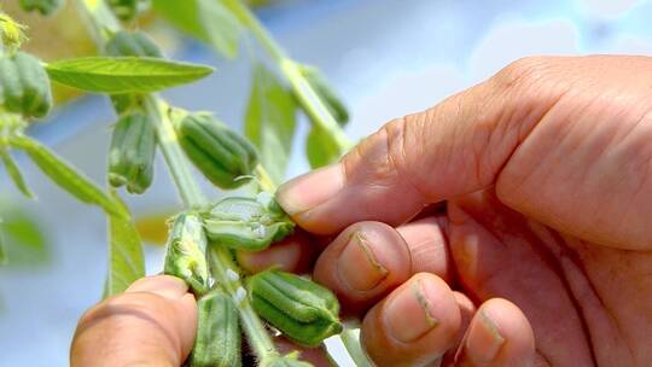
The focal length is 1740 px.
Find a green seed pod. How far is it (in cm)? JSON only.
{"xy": [295, 306], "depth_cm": 41.2}
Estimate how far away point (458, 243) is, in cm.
49.8
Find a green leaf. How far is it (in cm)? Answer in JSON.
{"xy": [124, 74], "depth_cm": 42.7}
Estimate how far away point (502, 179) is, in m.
0.468
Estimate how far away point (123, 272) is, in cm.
46.1
